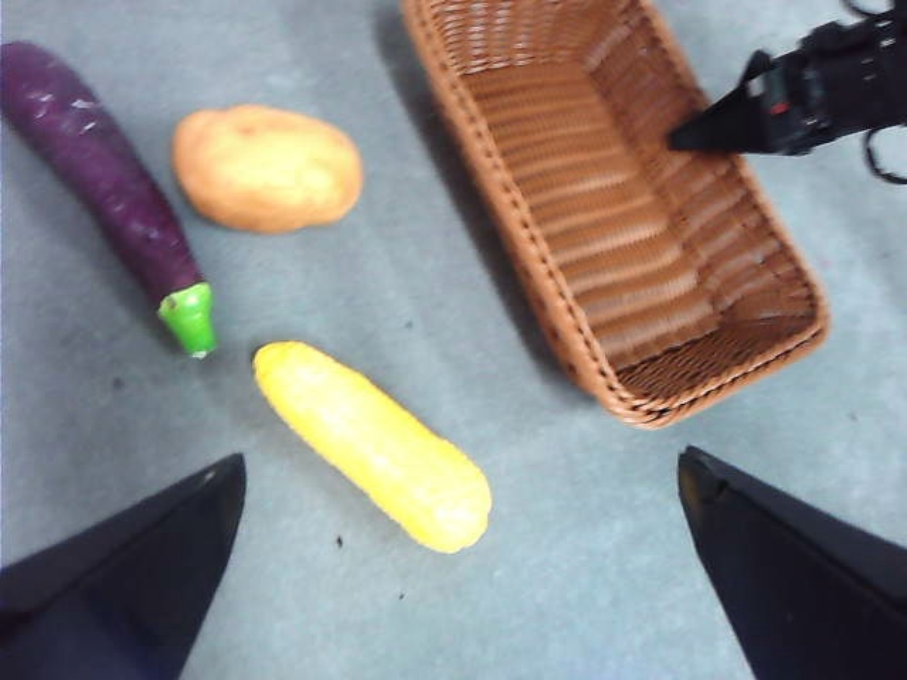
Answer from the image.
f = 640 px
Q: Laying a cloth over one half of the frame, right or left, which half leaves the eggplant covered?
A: Left.
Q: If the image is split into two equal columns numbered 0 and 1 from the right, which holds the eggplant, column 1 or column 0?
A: Column 1.
